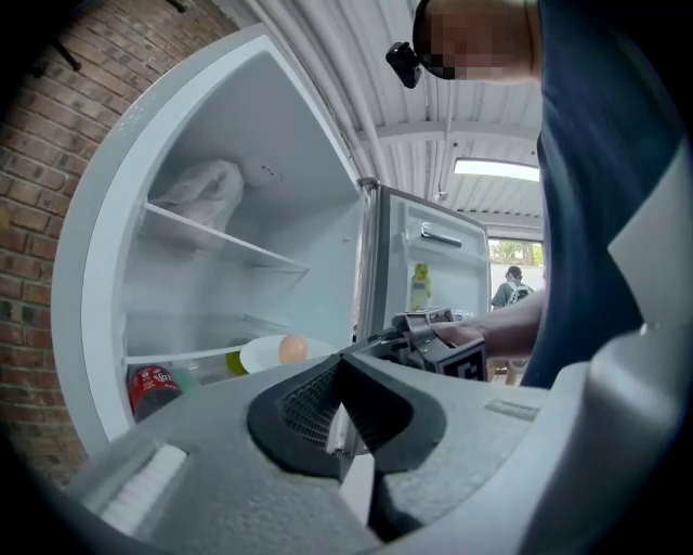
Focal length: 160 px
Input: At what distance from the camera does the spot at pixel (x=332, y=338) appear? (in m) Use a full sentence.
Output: From where the picture was taken, the spot at pixel (x=332, y=338) is about 0.425 metres away.
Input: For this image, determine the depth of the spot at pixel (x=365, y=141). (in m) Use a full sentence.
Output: The camera is separated from the spot at pixel (x=365, y=141) by 1.340 metres.
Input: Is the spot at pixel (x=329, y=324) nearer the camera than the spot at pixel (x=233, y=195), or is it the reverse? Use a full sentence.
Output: Comparing how far the spot at pixel (x=329, y=324) and the spot at pixel (x=233, y=195) are from the camera, the nearer is the spot at pixel (x=233, y=195).
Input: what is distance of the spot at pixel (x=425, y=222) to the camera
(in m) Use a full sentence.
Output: The camera sees the spot at pixel (x=425, y=222) at a depth of 0.462 metres.
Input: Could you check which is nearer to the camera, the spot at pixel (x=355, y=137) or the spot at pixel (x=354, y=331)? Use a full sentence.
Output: Between the spot at pixel (x=355, y=137) and the spot at pixel (x=354, y=331), the one closer to the camera is the spot at pixel (x=354, y=331).
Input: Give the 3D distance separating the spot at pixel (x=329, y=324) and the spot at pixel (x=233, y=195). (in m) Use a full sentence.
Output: The distance separating the spot at pixel (x=329, y=324) and the spot at pixel (x=233, y=195) is roughly 0.408 metres.
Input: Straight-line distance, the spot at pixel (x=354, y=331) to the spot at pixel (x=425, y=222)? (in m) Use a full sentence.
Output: Measured in 3D, the distance from the spot at pixel (x=354, y=331) to the spot at pixel (x=425, y=222) is 0.382 metres.
